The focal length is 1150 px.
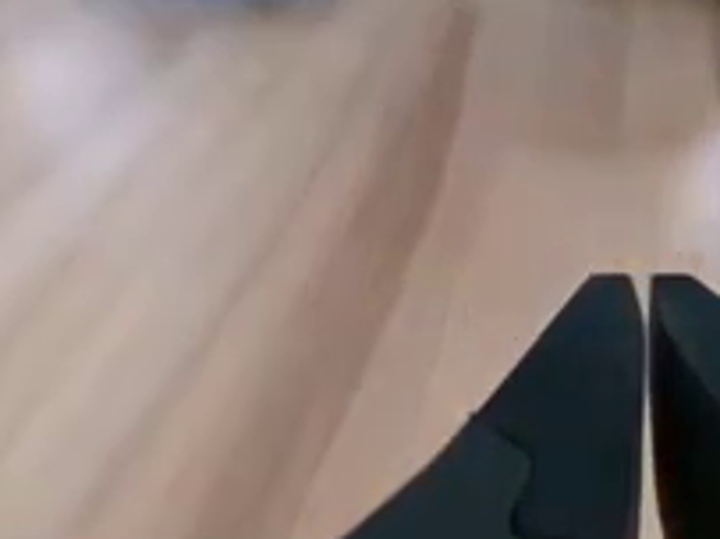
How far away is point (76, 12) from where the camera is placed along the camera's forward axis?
57.7 cm

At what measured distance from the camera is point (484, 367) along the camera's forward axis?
0.360 meters

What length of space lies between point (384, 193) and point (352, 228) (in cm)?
2.7

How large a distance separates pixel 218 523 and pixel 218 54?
28.9 cm

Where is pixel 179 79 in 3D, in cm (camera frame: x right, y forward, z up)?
(-7.8, 52.1, 8.5)

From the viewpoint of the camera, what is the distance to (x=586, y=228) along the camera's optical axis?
1.409 feet

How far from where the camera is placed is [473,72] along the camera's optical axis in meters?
0.538

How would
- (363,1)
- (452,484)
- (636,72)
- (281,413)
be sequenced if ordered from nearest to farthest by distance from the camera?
1. (452,484)
2. (281,413)
3. (636,72)
4. (363,1)

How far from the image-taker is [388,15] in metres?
0.593

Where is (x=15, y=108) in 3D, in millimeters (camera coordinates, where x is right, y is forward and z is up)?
(-138, 492, 67)

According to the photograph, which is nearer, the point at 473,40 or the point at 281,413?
the point at 281,413

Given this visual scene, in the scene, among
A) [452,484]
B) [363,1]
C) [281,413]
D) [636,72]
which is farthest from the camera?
[363,1]

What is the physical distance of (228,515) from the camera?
310mm

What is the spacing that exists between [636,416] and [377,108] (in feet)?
1.436

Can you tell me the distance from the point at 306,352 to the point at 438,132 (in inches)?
6.15

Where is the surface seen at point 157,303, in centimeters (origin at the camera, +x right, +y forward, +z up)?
(-6.3, 38.5, -1.0)

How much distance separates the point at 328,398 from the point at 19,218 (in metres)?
0.144

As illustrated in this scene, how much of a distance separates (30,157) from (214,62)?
0.361ft

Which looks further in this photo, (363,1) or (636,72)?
(363,1)

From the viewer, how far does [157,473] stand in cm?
32.2

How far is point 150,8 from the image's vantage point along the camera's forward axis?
1.920 feet

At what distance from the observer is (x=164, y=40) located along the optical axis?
55.3 cm
